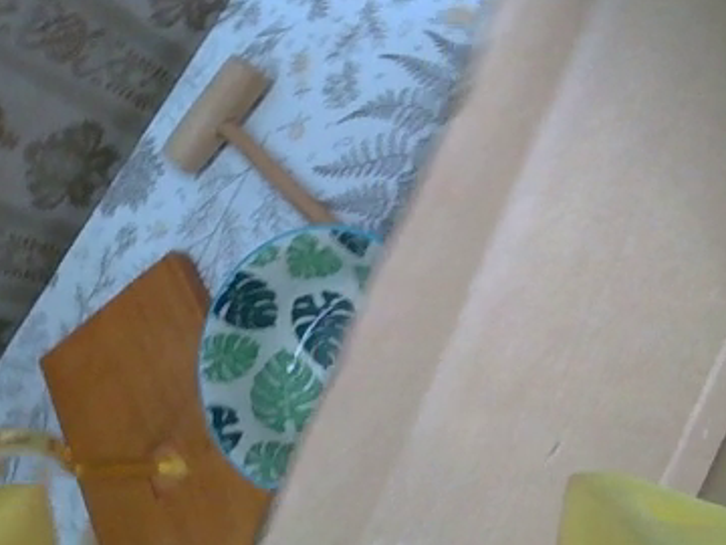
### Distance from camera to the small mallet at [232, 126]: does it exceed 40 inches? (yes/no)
No.

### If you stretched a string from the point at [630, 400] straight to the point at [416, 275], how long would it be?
Roughly 5.1 inches.

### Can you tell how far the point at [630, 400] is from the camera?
Roughly 9.4 inches.

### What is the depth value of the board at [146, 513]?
Roughly 16.6 inches.

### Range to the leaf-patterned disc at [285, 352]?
Roughly 16.0 inches.

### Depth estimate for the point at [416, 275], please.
Roughly 5.4 inches.

